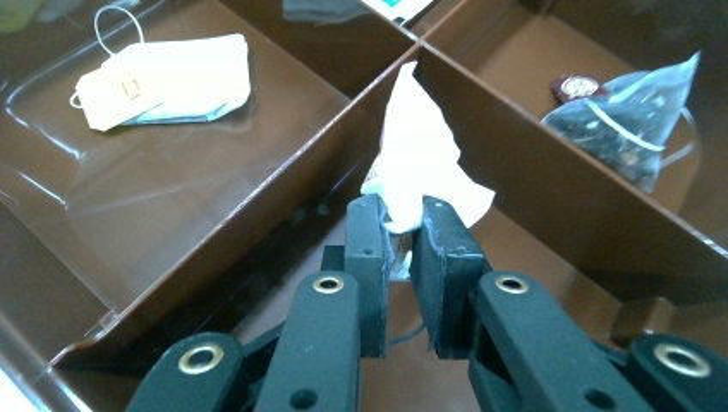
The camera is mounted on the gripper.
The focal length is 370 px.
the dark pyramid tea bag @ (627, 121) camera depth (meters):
0.16
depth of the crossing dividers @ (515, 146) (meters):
0.13
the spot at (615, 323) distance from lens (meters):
0.14
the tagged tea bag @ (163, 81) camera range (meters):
0.15
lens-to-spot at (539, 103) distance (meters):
0.18
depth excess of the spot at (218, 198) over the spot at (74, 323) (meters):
0.04
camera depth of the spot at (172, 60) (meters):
0.15
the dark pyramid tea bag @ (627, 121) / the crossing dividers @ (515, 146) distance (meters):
0.07
